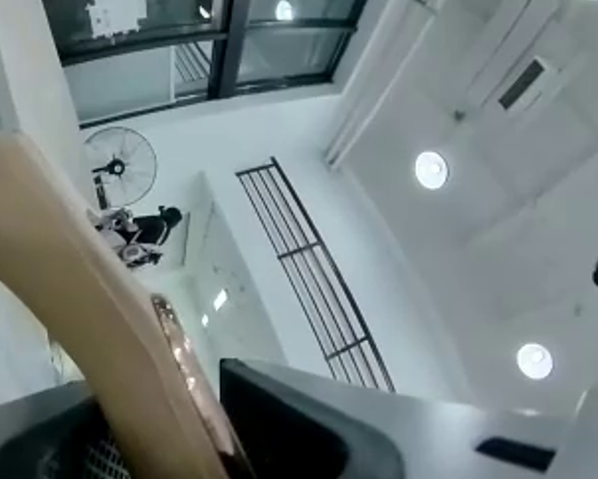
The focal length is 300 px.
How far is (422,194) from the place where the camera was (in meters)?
4.563

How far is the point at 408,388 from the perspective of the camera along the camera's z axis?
4274 mm

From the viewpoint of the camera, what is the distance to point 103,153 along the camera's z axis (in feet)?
7.502

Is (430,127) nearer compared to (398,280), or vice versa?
(430,127)

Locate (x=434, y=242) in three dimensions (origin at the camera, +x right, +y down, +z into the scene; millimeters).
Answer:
(2019, 53, 4639)

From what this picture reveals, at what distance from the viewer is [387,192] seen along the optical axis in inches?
199.50

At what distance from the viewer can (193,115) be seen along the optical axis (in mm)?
3250

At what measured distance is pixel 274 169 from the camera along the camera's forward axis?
16.228 ft

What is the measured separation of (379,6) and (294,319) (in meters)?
4.109

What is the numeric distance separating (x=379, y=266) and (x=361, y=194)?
4.172 feet

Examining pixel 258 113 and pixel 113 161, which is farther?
pixel 258 113

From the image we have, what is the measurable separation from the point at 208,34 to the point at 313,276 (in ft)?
10.994

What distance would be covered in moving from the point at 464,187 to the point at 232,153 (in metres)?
3.214

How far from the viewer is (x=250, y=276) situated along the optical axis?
4.040m

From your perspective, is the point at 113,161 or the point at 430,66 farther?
the point at 430,66

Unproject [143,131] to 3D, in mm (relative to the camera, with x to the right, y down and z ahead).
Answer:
(-1680, -1244, 2920)

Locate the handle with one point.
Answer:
[107,337]

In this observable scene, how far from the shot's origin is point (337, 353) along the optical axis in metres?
4.052
